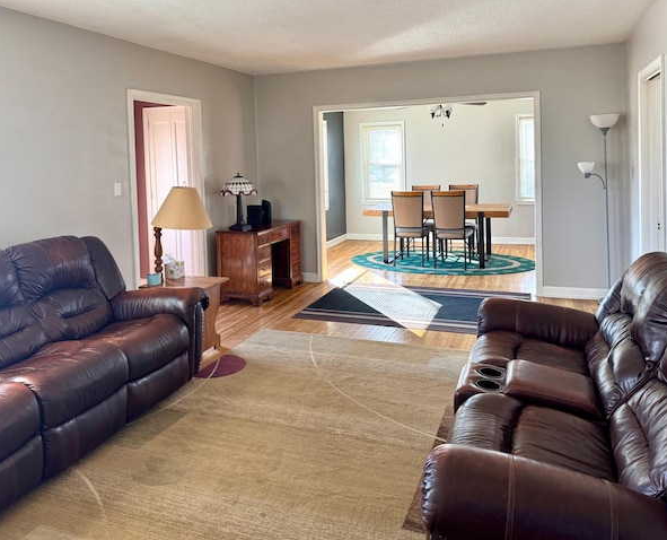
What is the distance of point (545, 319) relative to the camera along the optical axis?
122 inches

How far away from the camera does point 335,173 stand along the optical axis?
1047cm

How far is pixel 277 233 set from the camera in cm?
638

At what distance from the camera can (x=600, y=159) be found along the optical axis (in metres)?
5.73

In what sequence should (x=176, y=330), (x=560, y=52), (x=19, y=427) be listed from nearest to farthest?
(x=19, y=427)
(x=176, y=330)
(x=560, y=52)

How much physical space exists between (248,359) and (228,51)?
304cm

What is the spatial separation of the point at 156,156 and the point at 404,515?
522 centimetres

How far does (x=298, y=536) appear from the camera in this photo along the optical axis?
2190mm

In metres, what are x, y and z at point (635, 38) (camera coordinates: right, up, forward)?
(2.66, 2.03, 4.90)

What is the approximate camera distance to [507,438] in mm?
1991

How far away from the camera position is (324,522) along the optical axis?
227cm

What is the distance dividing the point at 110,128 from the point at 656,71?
4.31m

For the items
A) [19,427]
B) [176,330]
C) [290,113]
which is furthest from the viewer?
[290,113]

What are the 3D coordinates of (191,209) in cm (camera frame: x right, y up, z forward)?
(-106, 45, 422)

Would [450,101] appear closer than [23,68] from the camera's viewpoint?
No

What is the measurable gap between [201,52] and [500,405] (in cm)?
460

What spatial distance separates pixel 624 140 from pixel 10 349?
5.54 m

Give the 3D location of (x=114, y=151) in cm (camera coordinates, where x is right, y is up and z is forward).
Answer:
(-185, 100, 476)

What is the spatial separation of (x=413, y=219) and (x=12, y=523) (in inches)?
250

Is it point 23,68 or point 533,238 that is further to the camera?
point 533,238

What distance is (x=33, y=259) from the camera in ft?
11.0

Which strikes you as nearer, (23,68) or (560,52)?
(23,68)

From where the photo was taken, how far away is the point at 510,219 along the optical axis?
9.89m
